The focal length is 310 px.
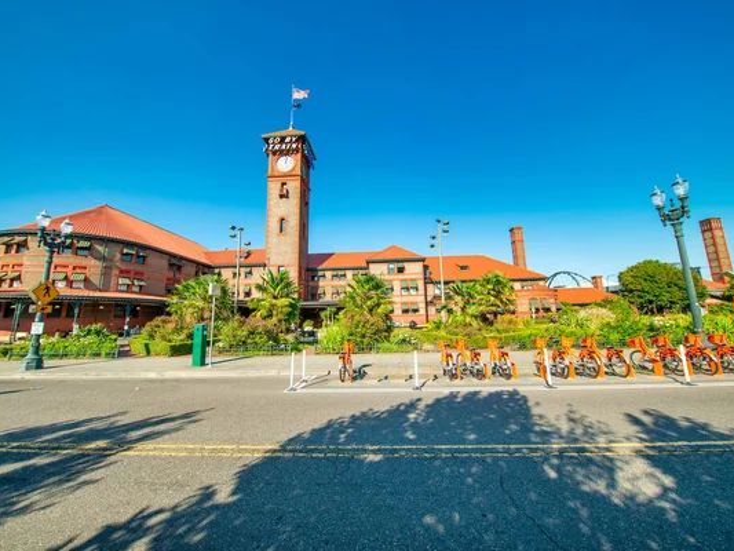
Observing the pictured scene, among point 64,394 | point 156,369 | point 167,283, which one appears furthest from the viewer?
point 167,283

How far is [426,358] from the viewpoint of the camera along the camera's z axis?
51.5ft

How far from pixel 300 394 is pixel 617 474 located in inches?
270

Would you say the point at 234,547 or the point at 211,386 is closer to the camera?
the point at 234,547

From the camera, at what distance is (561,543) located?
2656mm

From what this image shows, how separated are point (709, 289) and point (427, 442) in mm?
85178

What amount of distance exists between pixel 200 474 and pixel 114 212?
5287cm

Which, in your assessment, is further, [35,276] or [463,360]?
[35,276]

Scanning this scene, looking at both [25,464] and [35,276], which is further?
[35,276]

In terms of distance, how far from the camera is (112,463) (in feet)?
14.4

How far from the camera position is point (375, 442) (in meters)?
4.95

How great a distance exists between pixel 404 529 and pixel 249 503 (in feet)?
5.37

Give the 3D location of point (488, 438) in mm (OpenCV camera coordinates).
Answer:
(1946, 2629, 5039)

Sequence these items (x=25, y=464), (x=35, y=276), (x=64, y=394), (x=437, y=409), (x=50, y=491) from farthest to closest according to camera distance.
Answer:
(x=35, y=276), (x=64, y=394), (x=437, y=409), (x=25, y=464), (x=50, y=491)

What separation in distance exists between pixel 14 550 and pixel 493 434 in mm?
5721

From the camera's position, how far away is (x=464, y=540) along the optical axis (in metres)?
2.71

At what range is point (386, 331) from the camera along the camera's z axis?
20231mm

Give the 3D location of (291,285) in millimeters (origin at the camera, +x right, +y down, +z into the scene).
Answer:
(-6400, 919, 26500)

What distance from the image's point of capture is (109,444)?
510 centimetres

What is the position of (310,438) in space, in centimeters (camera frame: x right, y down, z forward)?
(-93, 268, 514)

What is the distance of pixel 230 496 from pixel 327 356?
1406cm

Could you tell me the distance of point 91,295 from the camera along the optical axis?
3271 cm

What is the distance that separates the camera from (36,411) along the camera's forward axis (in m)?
7.18
